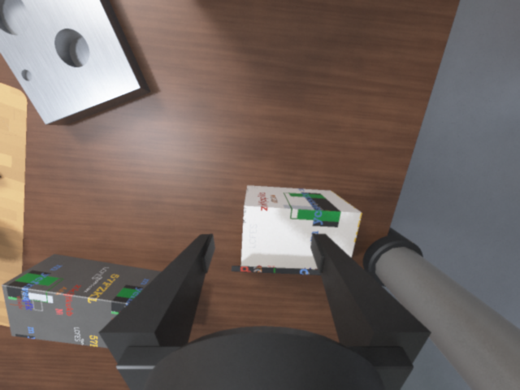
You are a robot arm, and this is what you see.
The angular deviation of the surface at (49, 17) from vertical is 90 degrees.
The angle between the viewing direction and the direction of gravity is 17 degrees.
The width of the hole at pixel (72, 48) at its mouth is 0.037 m.
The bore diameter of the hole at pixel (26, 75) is 0.012 m.
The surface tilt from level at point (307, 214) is 0 degrees.
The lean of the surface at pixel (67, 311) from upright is 90 degrees.
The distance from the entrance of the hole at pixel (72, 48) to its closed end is 0.018 m.
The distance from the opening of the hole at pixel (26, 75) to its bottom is 0.004 m.
